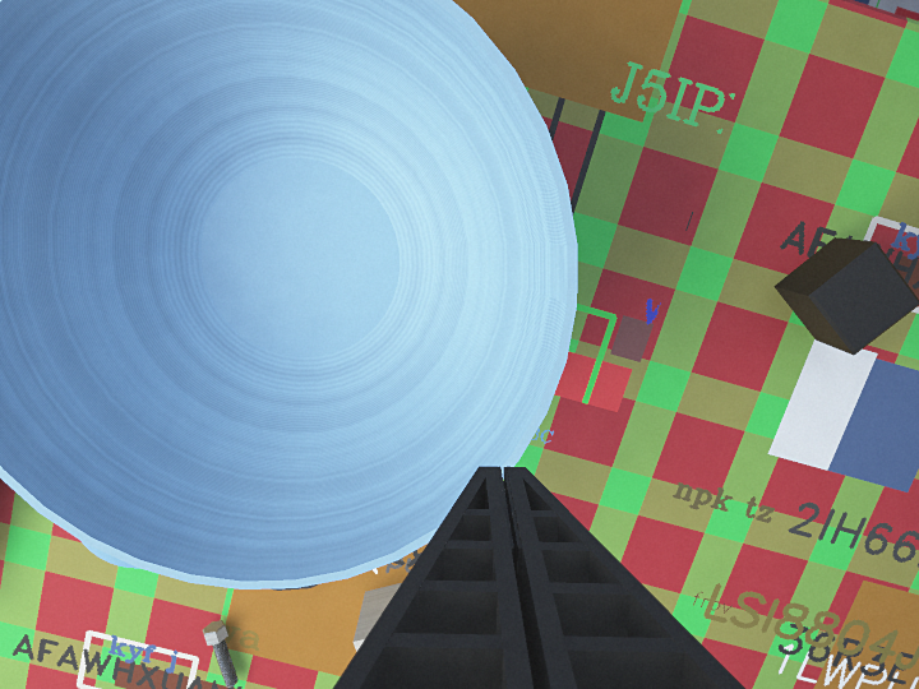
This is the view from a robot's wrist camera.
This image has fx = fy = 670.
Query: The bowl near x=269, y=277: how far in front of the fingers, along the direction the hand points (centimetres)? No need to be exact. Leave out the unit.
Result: 12
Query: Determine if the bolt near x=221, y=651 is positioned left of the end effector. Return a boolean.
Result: true
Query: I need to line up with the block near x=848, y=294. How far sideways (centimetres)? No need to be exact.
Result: right: 13
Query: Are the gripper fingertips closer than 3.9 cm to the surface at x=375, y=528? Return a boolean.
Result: false
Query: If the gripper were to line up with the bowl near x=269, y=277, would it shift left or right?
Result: left
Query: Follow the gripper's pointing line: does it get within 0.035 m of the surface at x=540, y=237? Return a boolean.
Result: false
